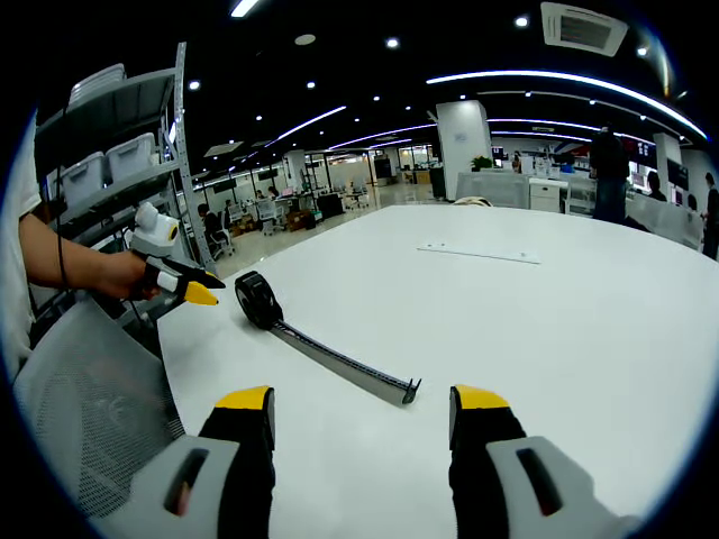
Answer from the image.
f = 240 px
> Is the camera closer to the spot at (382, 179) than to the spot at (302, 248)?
No
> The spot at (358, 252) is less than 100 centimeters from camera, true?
Yes
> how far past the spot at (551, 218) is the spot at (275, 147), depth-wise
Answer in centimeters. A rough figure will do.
457 centimeters
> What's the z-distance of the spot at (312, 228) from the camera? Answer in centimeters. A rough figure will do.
458 centimeters
